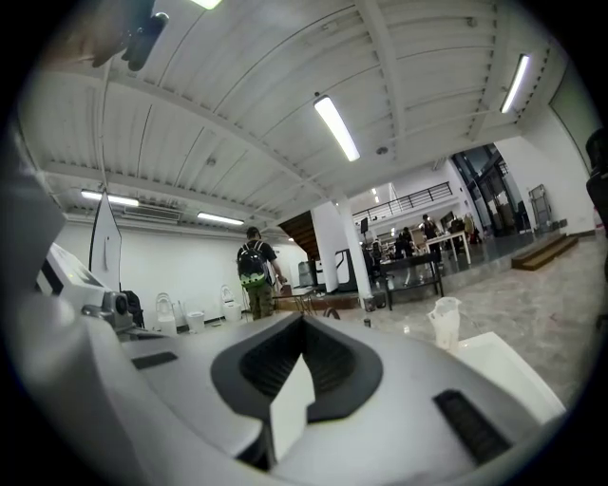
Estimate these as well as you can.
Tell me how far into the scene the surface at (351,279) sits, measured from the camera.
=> 3.32m.
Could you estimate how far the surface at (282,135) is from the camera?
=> 1.77m.
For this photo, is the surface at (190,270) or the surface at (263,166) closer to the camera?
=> The surface at (263,166).
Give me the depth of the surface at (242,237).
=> 4.80m.
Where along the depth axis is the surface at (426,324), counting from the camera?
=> 1.36m.
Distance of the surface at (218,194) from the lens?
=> 2.76m.
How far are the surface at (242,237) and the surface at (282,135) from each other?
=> 3.80m.
